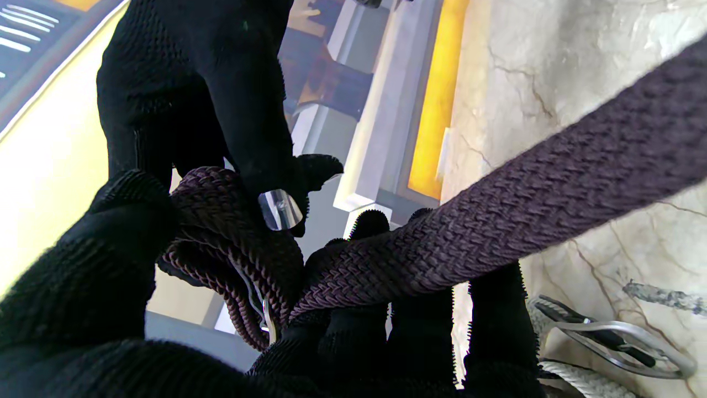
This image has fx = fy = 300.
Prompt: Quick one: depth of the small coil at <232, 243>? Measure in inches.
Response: 4.3 inches

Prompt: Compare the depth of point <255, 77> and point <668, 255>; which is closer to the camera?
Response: Point <255, 77>

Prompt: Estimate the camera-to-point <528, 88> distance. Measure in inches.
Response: 13.3 inches

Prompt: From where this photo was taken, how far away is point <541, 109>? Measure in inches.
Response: 11.8 inches

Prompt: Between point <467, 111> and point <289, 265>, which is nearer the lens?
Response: Point <289, 265>

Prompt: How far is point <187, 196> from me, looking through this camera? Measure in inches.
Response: 4.1 inches

